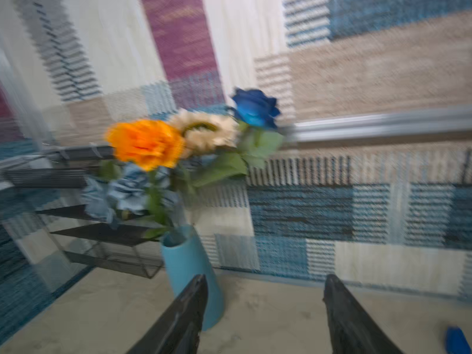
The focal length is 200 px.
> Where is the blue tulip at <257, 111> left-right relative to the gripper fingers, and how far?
left: 0.7 centimetres
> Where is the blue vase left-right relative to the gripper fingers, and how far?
left: 14.9 centimetres
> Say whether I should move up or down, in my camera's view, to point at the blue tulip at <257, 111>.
up
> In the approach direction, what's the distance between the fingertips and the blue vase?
~21.6 centimetres
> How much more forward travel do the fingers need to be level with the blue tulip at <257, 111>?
~21.0 centimetres
